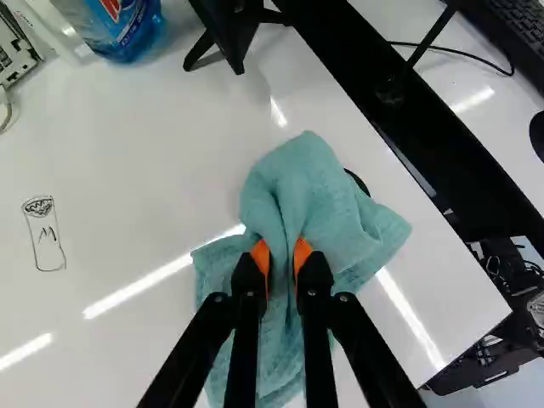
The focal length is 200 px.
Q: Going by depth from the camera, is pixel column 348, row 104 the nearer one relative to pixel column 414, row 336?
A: No.
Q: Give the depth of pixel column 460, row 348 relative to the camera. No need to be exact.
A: Approx. 19cm.
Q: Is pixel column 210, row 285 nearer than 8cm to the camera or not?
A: No.
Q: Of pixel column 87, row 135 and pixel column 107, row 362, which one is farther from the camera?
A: Pixel column 87, row 135.
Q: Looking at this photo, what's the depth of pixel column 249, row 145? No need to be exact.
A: Approx. 23cm.
